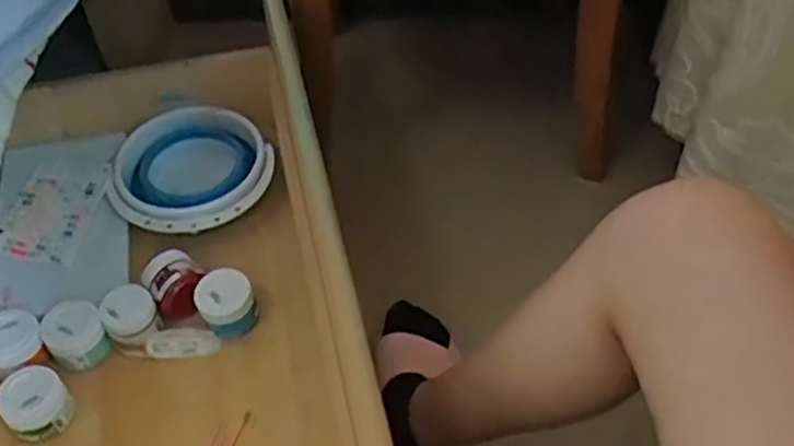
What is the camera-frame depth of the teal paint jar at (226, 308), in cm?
83.9
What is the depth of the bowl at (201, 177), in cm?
94.2
